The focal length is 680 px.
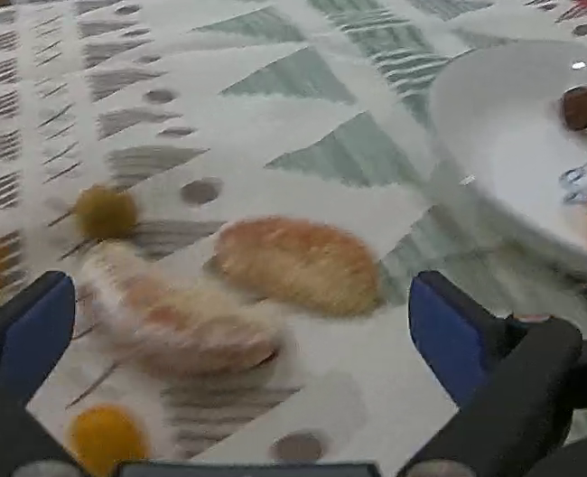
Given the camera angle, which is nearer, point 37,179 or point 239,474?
point 239,474

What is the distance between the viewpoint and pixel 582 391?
9.3 cm

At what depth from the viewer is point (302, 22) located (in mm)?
464

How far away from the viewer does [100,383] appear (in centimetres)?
23.7

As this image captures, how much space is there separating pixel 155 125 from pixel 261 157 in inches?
2.52

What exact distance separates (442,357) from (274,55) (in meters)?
0.34

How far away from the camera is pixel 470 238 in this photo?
0.994ft

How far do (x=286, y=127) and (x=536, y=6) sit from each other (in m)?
0.29

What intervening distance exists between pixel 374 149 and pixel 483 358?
253 millimetres

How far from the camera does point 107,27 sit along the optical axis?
1.486 feet

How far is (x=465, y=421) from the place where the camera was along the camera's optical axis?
77 millimetres

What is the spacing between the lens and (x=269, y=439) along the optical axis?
22.4cm

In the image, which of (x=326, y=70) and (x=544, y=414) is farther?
(x=326, y=70)

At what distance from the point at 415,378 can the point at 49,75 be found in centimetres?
29.7

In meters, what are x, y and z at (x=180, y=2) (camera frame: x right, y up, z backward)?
(-0.087, 0.181, -0.491)

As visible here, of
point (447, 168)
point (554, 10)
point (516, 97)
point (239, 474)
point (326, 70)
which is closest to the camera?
point (239, 474)

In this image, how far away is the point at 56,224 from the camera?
29.0 cm

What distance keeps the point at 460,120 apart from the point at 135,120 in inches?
6.84

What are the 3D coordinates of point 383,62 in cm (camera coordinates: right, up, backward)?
(5.9, 11.2, -42.2)

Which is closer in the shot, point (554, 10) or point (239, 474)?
point (239, 474)

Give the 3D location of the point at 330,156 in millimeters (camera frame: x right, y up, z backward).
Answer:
(19, 42, -345)

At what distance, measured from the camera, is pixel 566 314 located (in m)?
0.27

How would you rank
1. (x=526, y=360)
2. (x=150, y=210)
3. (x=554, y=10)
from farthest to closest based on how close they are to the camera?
(x=554, y=10) → (x=150, y=210) → (x=526, y=360)
